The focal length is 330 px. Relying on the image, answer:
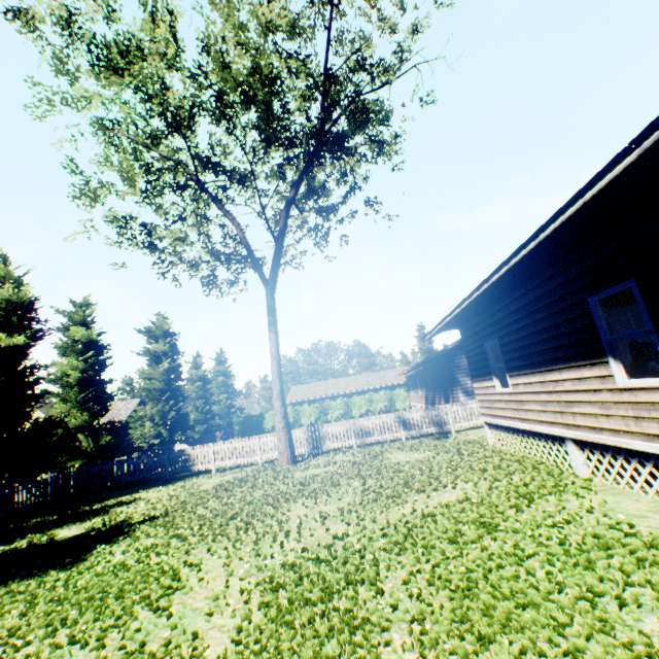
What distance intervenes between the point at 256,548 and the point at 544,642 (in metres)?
4.62

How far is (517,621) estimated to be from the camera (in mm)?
3270

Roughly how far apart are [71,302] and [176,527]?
70.4 feet

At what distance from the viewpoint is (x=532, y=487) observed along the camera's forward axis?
22.0 ft

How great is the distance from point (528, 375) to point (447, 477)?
3360mm

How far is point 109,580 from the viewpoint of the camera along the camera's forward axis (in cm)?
588

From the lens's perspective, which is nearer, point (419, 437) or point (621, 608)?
point (621, 608)

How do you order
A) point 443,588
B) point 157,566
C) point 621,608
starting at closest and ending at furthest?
point 621,608
point 443,588
point 157,566

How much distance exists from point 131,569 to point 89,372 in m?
19.4

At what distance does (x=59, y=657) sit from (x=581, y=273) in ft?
31.2

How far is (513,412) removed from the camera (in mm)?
9625

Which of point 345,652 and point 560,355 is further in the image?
point 560,355

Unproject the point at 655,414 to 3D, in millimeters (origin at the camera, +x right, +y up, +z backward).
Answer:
(4938, -1287, -4992)

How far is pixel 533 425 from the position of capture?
8492mm

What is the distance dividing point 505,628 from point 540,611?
0.56 m

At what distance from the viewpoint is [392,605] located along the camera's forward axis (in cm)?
378

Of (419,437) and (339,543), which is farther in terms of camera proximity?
(419,437)

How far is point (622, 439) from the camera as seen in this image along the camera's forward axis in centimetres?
568

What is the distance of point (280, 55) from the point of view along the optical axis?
13648 millimetres

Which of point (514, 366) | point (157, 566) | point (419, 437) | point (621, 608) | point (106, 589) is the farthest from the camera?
point (419, 437)

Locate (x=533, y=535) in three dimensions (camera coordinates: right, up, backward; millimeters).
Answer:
(3024, -3054, -4875)

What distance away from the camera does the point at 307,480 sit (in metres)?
11.0

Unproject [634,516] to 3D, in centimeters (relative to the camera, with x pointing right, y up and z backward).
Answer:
(458, -280, -495)
